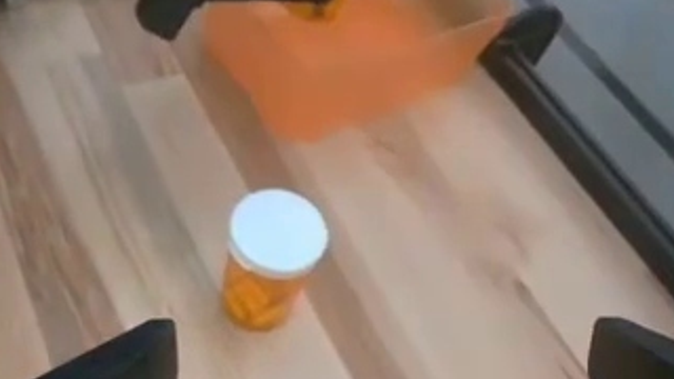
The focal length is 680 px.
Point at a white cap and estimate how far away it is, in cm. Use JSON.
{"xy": [279, 226], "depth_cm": 31.3}
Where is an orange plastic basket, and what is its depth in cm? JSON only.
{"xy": [344, 68], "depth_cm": 39.5}
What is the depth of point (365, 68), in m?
0.408
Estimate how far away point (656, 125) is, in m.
2.094
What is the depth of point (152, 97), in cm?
43.0
